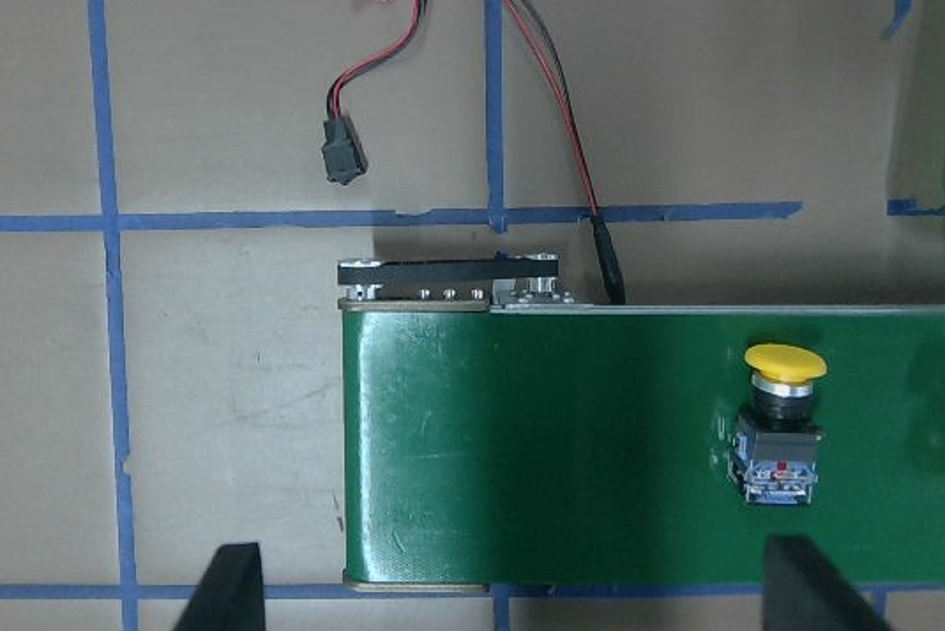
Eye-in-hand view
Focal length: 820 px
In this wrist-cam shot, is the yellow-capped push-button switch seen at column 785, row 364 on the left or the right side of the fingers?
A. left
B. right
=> B
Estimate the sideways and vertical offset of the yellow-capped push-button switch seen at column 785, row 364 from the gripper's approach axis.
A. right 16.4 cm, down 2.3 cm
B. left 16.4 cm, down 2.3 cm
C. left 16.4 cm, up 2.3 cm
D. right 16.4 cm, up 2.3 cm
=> A
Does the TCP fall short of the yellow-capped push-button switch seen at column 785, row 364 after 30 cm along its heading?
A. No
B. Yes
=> A
